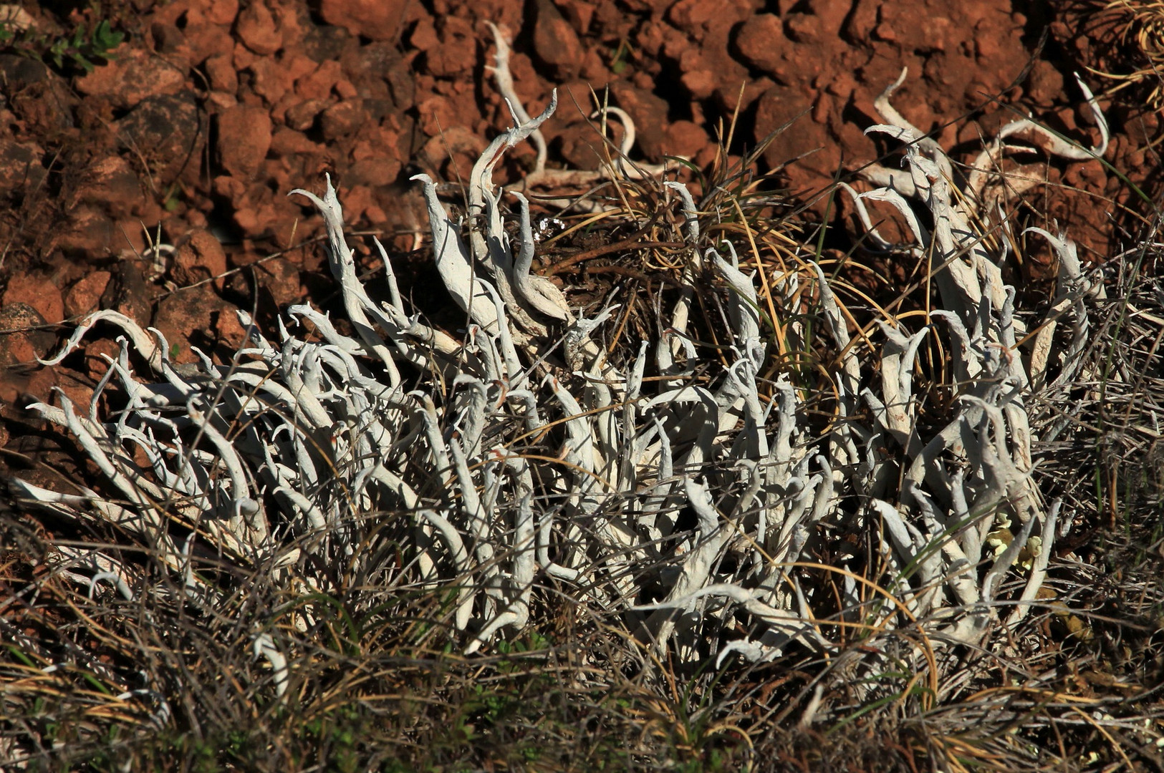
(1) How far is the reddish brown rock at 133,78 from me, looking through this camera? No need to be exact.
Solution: Roughly 16 centimeters
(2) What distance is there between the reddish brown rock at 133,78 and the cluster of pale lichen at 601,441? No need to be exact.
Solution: Roughly 9 centimeters
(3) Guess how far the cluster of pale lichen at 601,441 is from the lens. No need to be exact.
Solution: Roughly 14 centimeters
